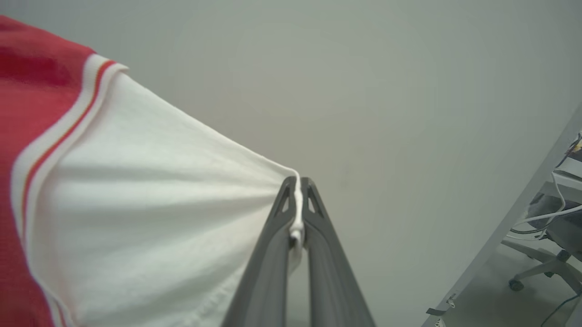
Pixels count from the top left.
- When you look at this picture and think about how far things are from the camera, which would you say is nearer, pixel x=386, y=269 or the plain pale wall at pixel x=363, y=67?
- The plain pale wall at pixel x=363, y=67
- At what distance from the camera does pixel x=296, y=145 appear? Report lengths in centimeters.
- 36.6 cm
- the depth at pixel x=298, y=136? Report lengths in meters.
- 0.359 m
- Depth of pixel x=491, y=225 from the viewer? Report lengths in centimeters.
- 34.8 cm
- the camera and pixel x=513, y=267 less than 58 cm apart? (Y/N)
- N
